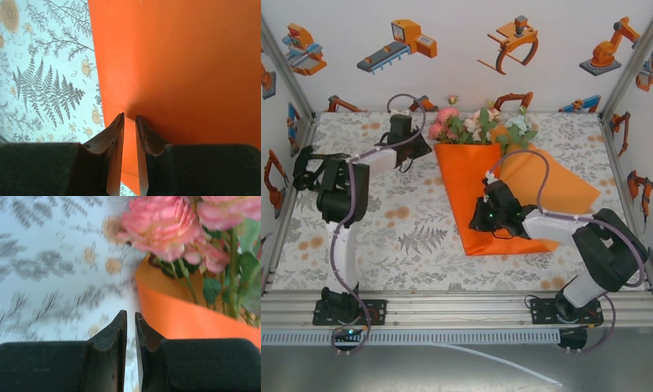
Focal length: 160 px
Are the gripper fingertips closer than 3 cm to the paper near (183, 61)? No
